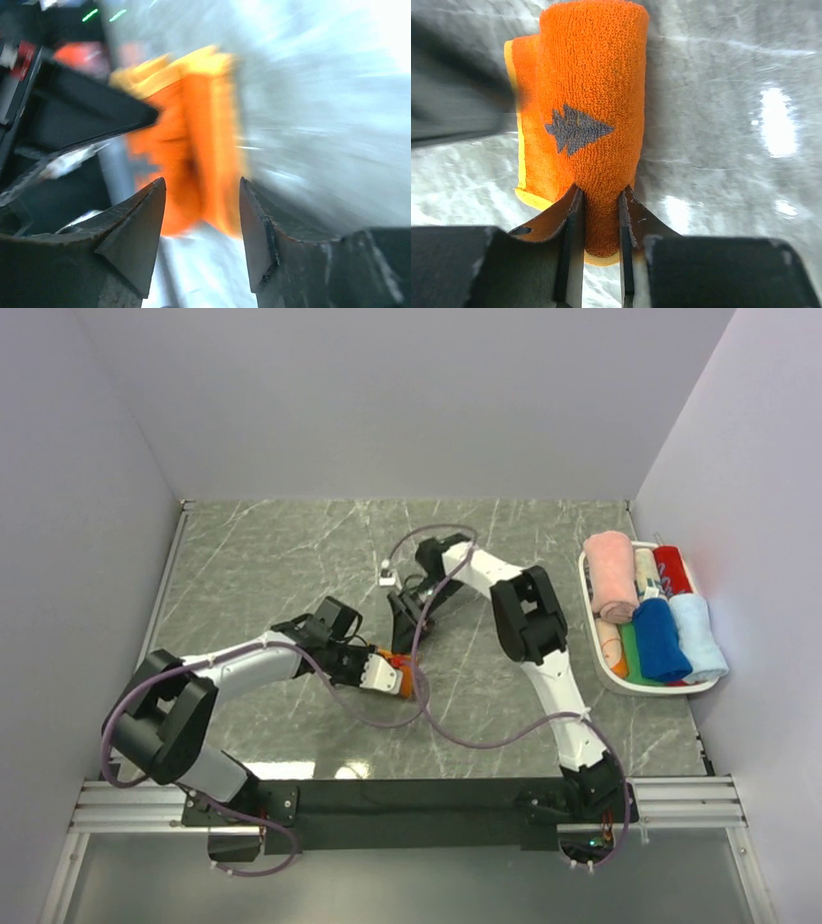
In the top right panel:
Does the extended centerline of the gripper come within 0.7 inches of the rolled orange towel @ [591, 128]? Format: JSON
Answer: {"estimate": false}
